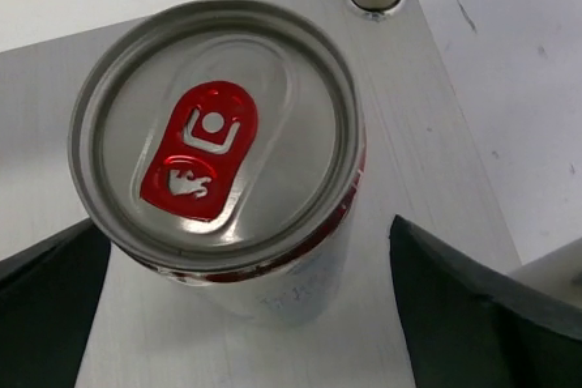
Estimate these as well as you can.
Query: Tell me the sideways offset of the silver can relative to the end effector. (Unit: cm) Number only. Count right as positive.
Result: -0.2
